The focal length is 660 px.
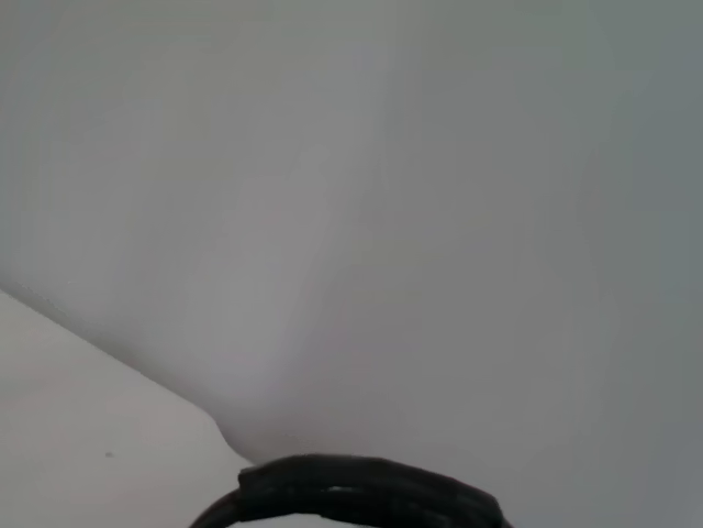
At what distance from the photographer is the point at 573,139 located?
393mm

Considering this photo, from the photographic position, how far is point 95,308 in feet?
1.955

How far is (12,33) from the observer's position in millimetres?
608

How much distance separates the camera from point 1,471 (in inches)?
15.59

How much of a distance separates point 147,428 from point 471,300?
0.832 ft

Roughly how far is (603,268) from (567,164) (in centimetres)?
6.5

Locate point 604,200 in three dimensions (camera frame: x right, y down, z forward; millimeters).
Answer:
(143, -38, 390)

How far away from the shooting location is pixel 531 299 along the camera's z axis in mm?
416

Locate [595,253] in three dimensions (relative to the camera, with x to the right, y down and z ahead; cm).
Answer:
(14.0, -0.7, 39.6)

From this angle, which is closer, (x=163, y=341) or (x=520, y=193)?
(x=520, y=193)

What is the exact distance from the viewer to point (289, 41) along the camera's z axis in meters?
0.475

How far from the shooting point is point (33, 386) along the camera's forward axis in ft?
1.617

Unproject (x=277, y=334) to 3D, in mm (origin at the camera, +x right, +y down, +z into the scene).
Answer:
(-63, 53, 509)

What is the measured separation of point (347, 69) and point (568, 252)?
0.629 feet

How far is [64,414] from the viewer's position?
472 millimetres

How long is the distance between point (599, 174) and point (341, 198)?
6.79 inches

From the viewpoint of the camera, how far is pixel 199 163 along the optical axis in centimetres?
52.5

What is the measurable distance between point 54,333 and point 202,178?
0.649 feet

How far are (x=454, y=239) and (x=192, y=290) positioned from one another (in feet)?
0.748
